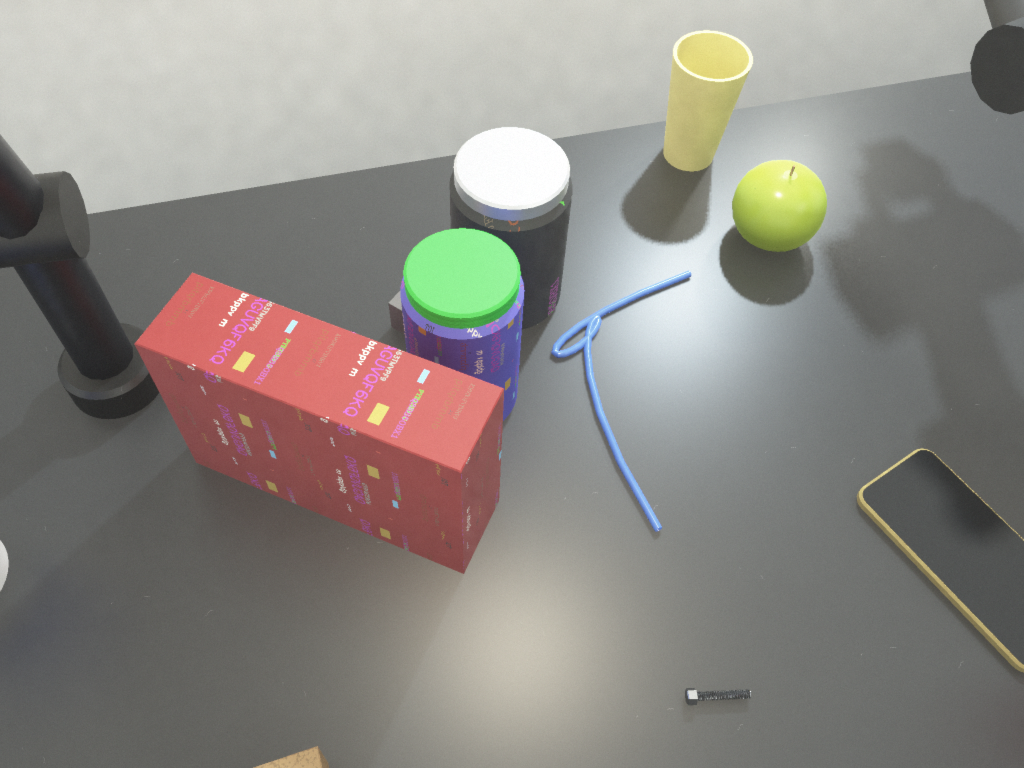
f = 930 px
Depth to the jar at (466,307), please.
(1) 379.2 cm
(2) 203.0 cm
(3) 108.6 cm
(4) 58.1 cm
4
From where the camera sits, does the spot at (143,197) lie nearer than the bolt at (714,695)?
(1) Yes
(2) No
2
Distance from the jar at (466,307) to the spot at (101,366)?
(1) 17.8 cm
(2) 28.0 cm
2
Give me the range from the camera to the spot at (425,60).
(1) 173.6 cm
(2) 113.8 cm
2
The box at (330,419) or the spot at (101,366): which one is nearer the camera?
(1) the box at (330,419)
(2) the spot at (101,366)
1
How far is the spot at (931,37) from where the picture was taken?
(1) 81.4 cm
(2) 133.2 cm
2
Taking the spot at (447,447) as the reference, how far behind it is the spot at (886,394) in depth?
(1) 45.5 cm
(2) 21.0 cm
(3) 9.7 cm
2
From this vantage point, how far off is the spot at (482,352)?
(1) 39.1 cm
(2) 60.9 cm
2
